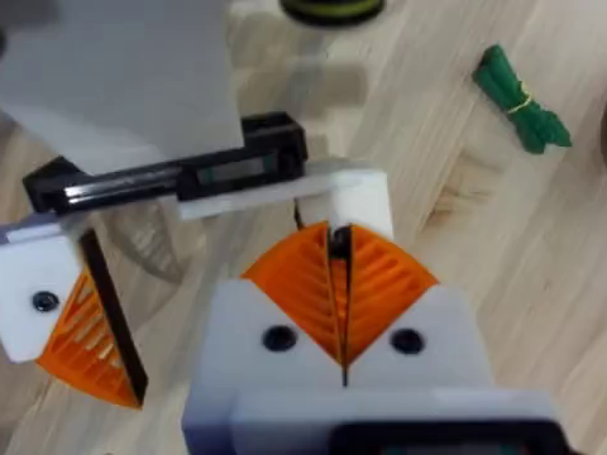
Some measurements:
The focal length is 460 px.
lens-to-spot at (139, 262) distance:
38.6 centimeters
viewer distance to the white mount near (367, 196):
19.6 centimeters
